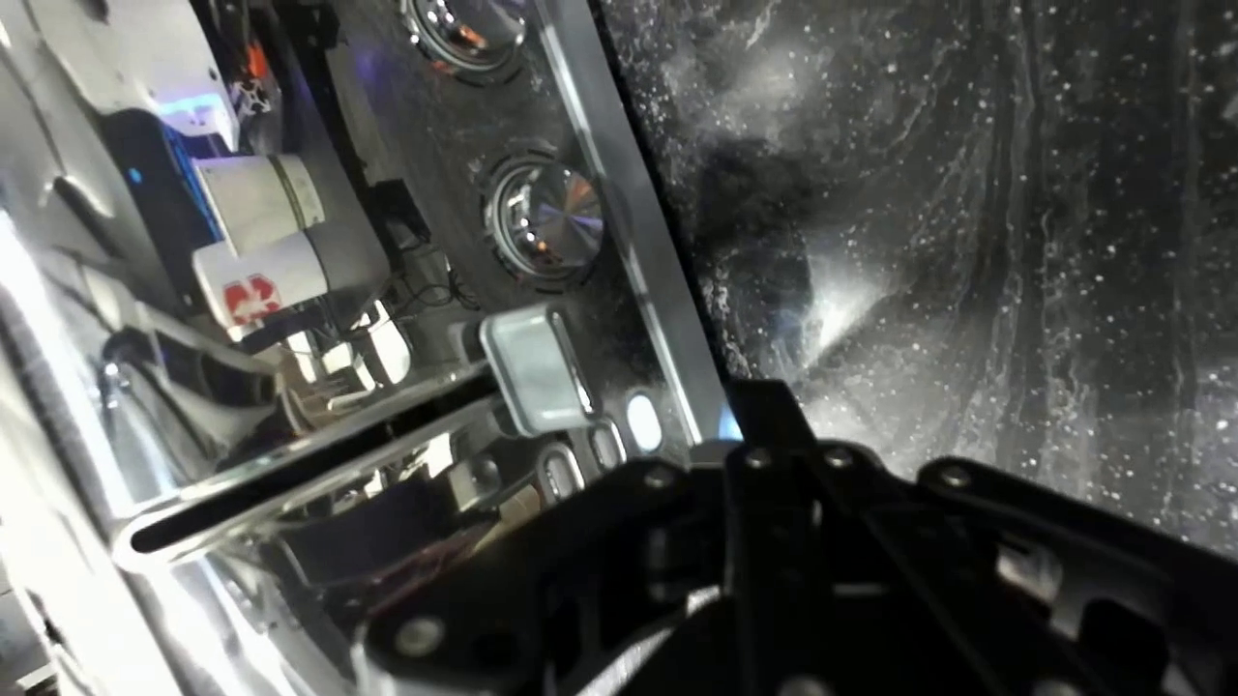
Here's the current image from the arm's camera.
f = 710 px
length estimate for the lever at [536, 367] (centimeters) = 3.0
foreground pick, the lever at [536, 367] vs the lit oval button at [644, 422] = lever
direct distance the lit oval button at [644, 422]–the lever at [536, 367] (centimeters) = 5.2
